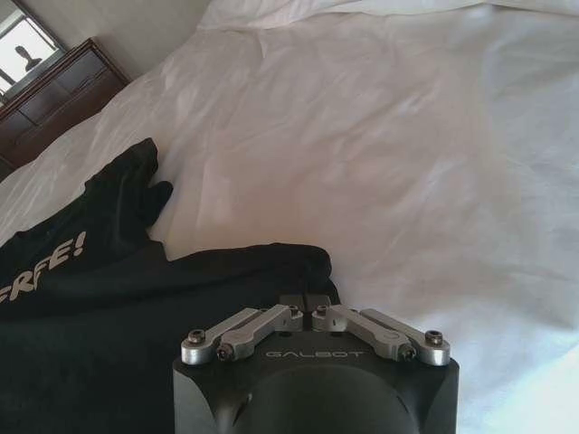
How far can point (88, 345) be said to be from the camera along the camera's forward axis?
31.5 cm

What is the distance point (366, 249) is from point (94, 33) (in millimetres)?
3564

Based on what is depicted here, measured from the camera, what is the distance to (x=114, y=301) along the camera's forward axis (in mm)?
336

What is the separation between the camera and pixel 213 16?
129.8 centimetres

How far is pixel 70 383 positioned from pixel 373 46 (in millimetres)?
477

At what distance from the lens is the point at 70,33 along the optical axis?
2.908 metres

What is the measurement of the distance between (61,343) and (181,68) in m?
0.774

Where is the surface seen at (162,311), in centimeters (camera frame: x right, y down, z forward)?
(-10.0, 7.5, 28.7)

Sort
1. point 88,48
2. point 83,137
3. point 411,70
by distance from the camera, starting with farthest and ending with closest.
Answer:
1. point 88,48
2. point 83,137
3. point 411,70

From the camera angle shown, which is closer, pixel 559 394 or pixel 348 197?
pixel 559 394

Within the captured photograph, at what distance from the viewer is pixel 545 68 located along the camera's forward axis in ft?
0.870

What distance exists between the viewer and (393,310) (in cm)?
21.4

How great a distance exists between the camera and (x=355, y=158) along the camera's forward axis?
31.9cm

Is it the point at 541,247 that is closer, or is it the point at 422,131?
the point at 541,247

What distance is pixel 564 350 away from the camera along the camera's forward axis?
16.7 centimetres

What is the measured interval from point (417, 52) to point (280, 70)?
217 millimetres

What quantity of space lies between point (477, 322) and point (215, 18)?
137.6 cm

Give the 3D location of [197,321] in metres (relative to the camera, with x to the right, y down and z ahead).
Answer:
(-0.067, 0.078, 0.270)

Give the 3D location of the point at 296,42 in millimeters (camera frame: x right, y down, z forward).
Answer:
(19, -294, 583)

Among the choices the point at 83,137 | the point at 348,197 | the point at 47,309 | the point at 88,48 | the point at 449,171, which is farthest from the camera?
the point at 88,48

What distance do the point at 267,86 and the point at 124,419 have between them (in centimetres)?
42.2

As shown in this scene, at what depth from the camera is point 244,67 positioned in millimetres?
655

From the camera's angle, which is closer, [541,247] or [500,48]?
[541,247]
